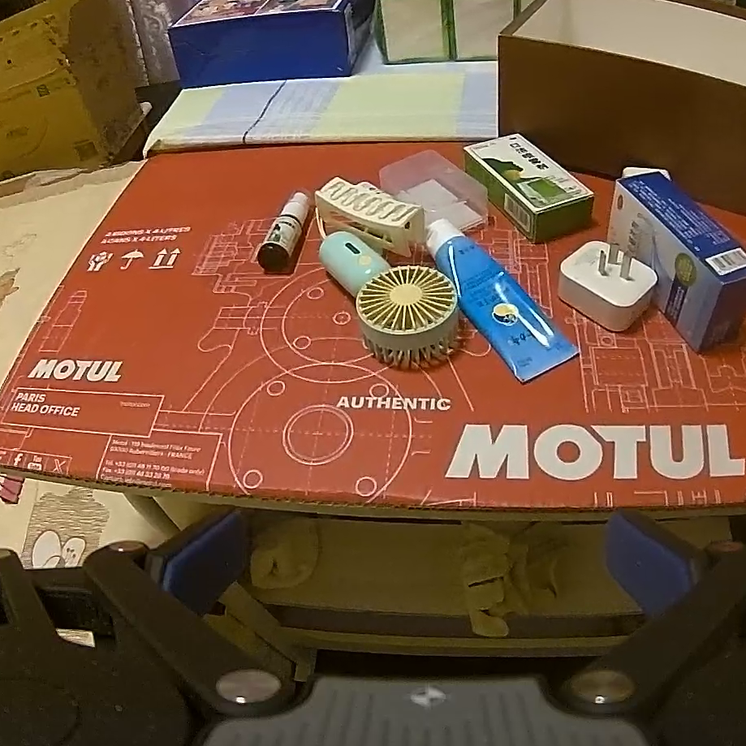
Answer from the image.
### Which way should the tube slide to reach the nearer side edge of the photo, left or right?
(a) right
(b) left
a

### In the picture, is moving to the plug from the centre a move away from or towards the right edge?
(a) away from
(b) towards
b

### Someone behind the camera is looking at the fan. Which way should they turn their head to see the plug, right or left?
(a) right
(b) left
a

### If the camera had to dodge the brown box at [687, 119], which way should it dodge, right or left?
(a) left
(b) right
a

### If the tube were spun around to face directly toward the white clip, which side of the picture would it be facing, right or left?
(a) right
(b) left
b

